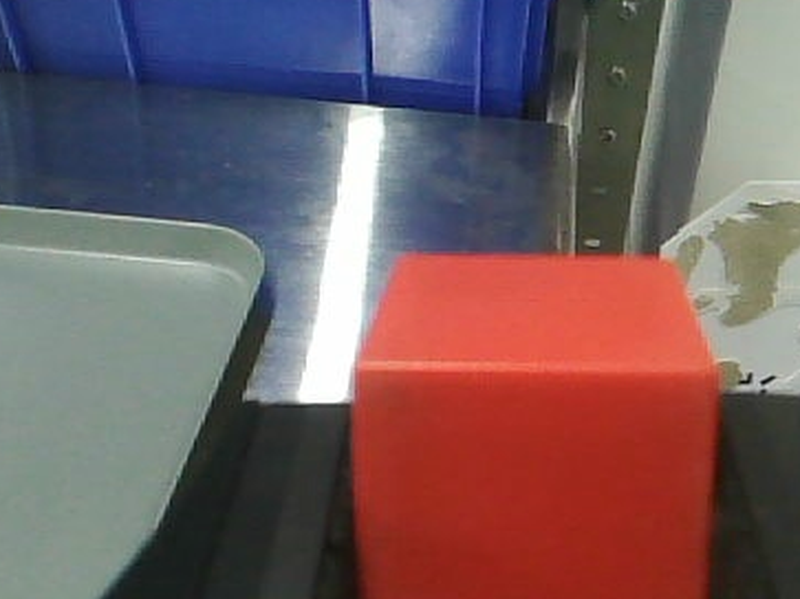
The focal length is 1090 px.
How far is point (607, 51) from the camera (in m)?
0.733
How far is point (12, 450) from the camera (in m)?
0.386
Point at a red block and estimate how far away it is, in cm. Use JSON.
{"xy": [536, 406], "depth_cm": 9.4}
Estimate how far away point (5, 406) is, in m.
0.402
